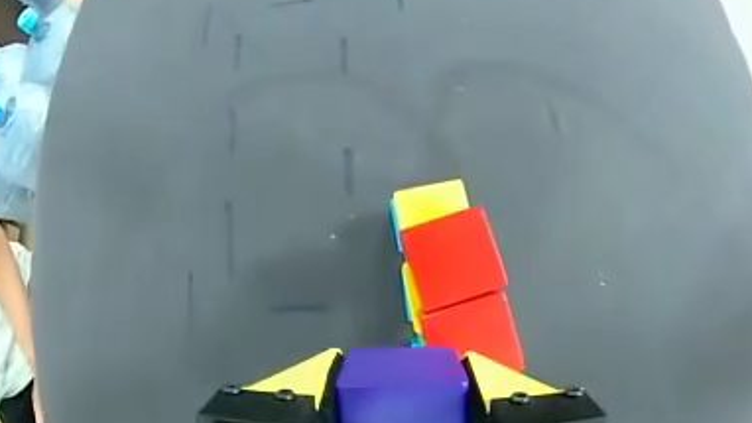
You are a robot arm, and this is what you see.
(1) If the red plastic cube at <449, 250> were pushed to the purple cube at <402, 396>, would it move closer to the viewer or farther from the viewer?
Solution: Closer.
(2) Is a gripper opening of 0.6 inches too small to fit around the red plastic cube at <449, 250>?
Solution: Yes.
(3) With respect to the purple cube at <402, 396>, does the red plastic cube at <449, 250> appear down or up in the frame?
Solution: Up.
